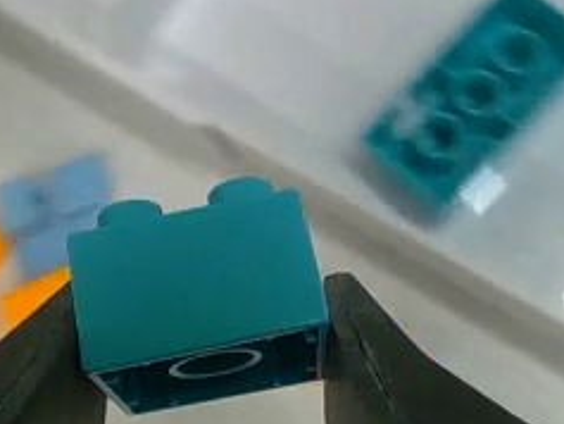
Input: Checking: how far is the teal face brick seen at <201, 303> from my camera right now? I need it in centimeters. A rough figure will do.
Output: 12 centimeters
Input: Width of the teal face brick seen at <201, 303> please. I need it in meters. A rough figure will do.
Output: 0.03 meters
